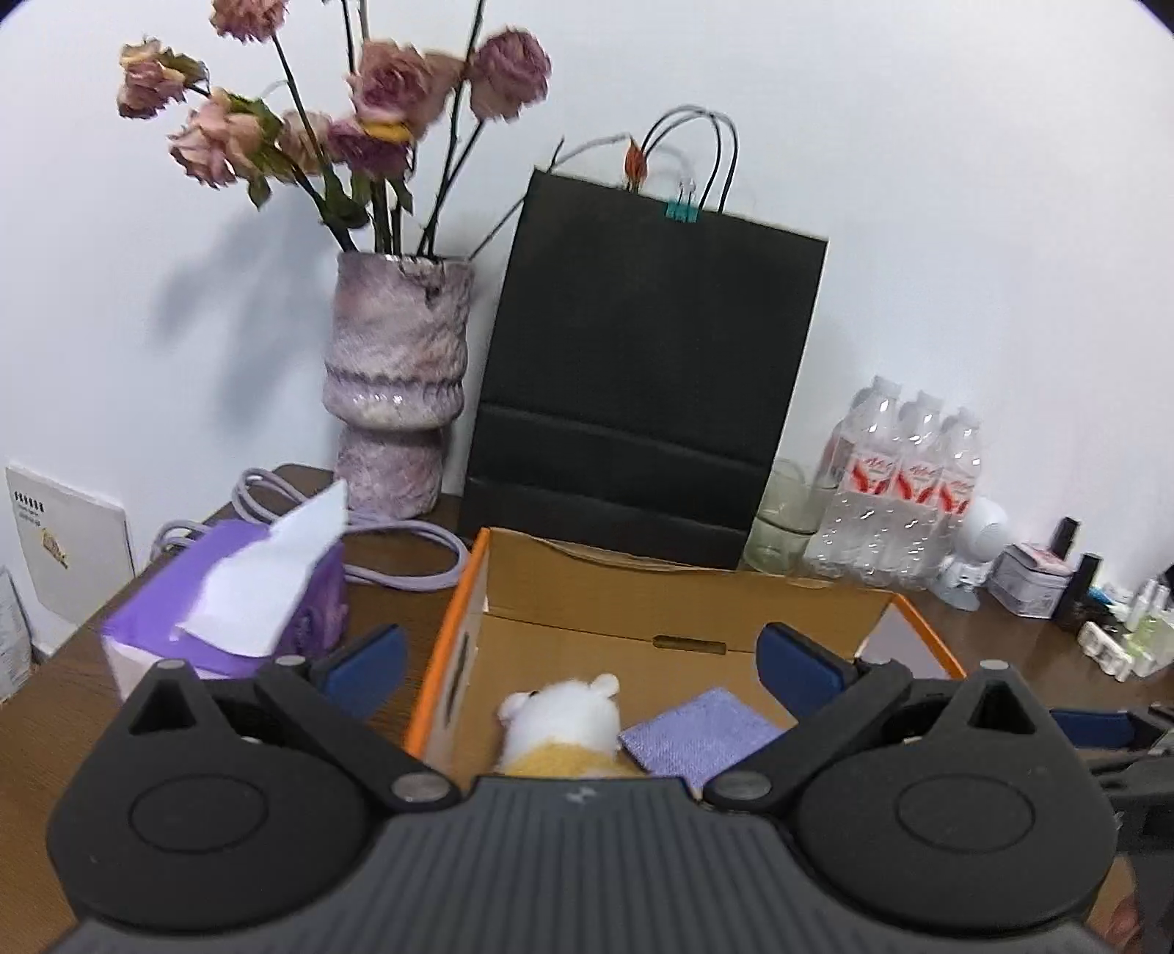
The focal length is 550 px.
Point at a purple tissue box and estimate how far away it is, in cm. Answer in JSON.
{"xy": [140, 634], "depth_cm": 20.0}
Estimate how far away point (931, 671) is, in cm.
32.6
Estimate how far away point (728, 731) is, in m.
0.311
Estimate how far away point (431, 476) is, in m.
0.511
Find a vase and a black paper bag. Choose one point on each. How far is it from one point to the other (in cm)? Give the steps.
Vase: at (397, 352), depth ≈ 42.4 cm
Black paper bag: at (646, 349), depth ≈ 43.7 cm
Offset across the image ≈ 20.4 cm
Depth offset = 43.7 - 42.4 = 1.3 cm
Total distance = sqrt(offset across the image^2 + depth offset^2) = sqrt(20.4^2 + 1.3^2) = 20.4 cm
